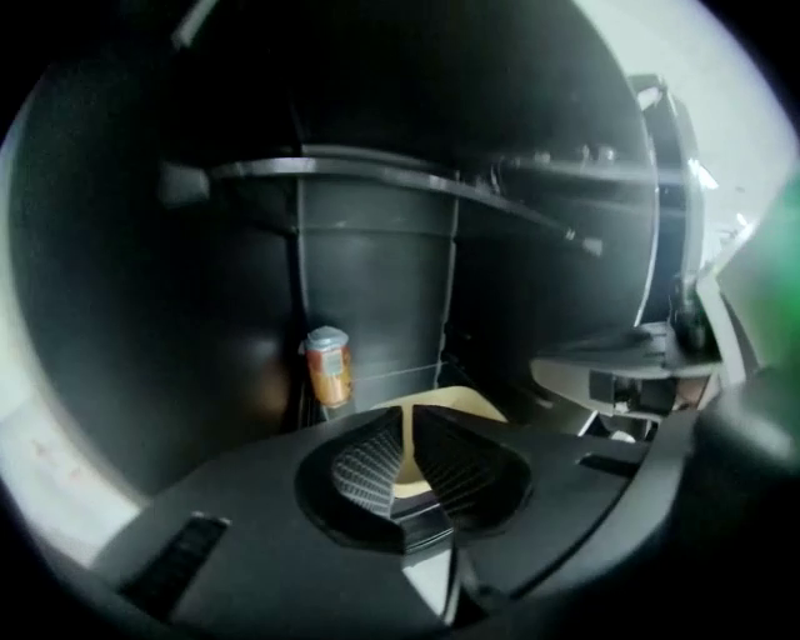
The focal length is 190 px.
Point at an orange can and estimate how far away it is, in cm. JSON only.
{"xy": [328, 366], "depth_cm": 24.2}
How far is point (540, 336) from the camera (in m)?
0.216
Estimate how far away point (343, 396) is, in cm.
27.4
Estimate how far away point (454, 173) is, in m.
0.288
